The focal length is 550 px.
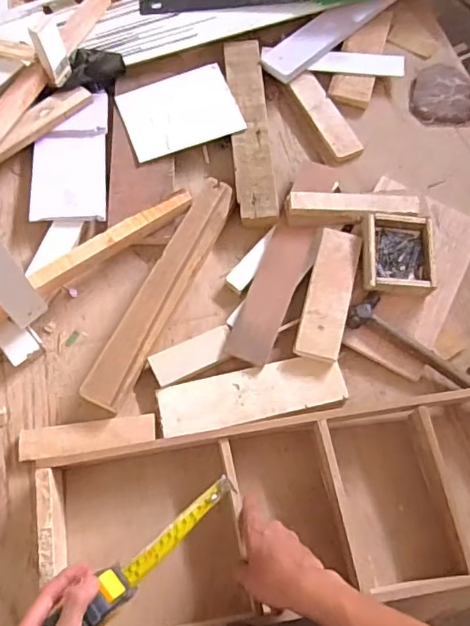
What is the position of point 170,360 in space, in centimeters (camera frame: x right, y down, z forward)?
(-8.6, 6.4, 74.1)

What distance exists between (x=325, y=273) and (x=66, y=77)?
0.533 meters

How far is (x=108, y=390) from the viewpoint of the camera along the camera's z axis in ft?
2.318

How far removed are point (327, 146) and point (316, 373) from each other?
37.6 centimetres

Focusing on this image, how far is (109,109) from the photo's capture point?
90.0 cm

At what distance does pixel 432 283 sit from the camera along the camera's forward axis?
2.486ft

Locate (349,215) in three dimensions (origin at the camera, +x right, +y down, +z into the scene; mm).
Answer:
(167, -142, 808)

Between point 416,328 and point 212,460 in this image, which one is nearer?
point 212,460

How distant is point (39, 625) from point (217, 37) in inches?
35.07

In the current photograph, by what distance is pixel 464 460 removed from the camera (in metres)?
0.725

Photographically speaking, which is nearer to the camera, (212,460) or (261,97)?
(212,460)

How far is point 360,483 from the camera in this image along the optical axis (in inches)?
27.99

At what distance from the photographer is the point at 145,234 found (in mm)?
800

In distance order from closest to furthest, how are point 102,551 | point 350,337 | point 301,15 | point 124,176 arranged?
point 102,551, point 350,337, point 124,176, point 301,15

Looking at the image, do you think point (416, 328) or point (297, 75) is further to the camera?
point (297, 75)

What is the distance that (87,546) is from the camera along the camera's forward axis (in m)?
0.678

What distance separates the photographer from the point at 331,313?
29.73 inches

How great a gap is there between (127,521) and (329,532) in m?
0.250

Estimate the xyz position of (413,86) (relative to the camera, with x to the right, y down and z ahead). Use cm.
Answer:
(30.2, -38.4, 93.8)

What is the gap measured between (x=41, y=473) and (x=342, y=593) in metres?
0.364

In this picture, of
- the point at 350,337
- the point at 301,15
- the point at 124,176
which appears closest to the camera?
the point at 350,337

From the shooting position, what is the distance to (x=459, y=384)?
0.742 metres

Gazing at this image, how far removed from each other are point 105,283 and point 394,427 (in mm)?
444
